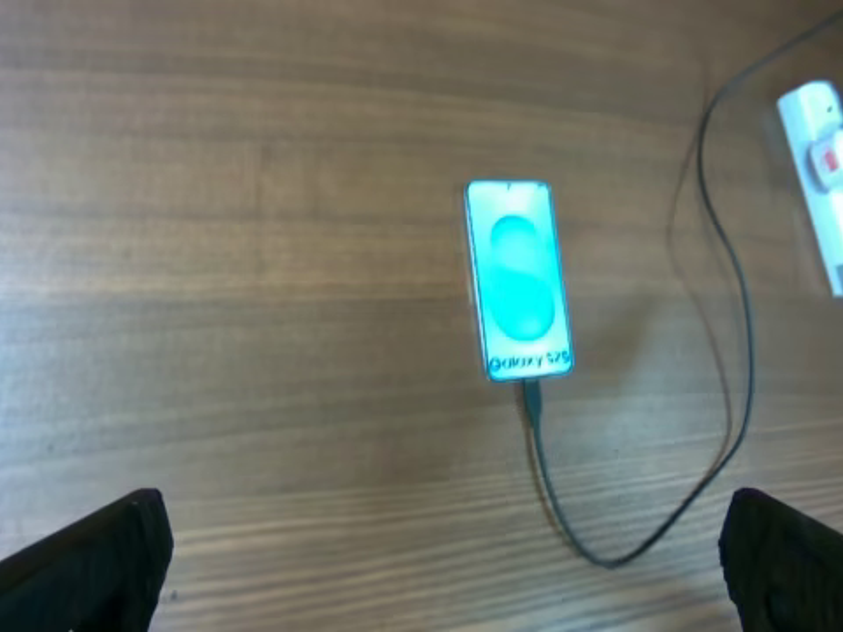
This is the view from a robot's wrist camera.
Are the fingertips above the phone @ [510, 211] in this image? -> No.
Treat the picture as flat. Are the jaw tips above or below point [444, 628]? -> In the picture, the jaw tips are above point [444, 628].
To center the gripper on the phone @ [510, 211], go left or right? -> From what I can see, right.
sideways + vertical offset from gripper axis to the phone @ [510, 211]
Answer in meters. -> It's 0.044 meters right and 0.043 meters down.
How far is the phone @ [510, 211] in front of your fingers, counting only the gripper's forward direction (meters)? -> Around 0.342 meters forward.
